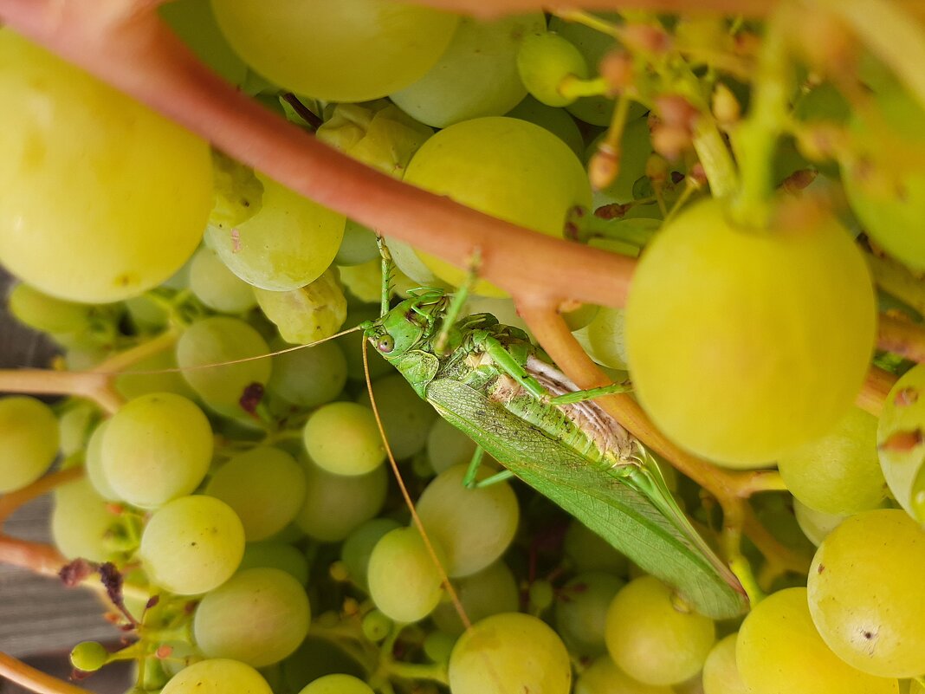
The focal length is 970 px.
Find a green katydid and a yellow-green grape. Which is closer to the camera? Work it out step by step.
Green katydid: at (550, 438), depth ≈ 11.3 cm
Yellow-green grape: at (749, 331), depth ≈ 5.8 cm
Compare the depths: 5.8 < 11.3
Closer: yellow-green grape
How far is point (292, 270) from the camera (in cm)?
8.9
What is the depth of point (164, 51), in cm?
6.3
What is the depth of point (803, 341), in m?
0.058
